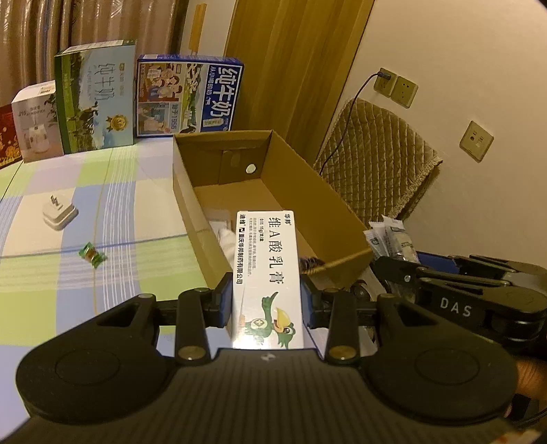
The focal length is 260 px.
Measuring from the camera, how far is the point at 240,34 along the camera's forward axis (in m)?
0.595

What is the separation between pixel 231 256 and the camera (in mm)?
345

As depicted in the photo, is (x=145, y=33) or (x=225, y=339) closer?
(x=225, y=339)

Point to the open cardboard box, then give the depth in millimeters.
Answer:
(329,198), 417 millimeters

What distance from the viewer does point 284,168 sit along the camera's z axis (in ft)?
1.688

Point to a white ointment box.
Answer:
(266, 270)

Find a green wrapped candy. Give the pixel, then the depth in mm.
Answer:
(91,255), 337 mm

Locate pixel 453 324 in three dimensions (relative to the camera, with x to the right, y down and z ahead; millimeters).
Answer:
(58, 33, 63)

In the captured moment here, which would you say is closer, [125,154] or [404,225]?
[125,154]

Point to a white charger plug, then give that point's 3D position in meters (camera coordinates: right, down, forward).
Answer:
(59, 213), at (-0.383, -0.012, 0.345)

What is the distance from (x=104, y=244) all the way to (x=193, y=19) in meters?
0.990

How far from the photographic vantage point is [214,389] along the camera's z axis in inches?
1.88

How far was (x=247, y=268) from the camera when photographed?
14.4cm

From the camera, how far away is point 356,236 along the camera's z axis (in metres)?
0.378

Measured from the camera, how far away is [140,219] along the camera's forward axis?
0.431 m

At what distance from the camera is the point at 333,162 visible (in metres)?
0.930

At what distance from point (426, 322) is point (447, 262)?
14.9cm

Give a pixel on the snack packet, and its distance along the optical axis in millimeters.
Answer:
[391,239], 202 millimeters

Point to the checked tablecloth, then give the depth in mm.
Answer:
[102,191], 449 mm

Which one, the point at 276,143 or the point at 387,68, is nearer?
the point at 276,143

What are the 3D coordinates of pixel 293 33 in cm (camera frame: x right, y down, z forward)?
(6.5, -59.1, 65.5)

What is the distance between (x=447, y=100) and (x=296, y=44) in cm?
50.2

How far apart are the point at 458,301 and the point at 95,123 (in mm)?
713
